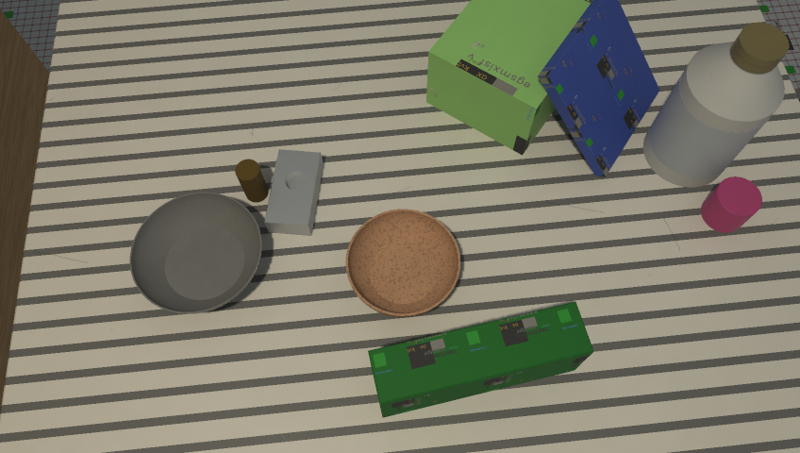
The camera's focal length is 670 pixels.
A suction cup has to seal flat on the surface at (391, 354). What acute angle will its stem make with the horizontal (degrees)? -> 90°
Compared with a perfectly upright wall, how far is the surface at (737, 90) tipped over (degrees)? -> 37°
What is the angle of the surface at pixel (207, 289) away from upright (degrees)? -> 90°
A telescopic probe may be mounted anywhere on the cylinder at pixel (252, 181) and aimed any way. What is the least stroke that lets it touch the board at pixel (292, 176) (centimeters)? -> 0.6cm
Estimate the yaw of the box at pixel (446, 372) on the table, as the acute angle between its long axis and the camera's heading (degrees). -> 78°
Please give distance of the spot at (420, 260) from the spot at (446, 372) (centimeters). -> 10.6cm
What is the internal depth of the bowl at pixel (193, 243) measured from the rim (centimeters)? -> 2.2cm
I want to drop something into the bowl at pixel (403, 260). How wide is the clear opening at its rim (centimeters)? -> 7.7cm
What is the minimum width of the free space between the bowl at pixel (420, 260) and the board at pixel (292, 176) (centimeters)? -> 3.7cm
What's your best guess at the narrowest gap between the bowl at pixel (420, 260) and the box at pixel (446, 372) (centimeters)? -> 2.3cm
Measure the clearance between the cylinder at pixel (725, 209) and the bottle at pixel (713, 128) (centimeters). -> 1.0cm
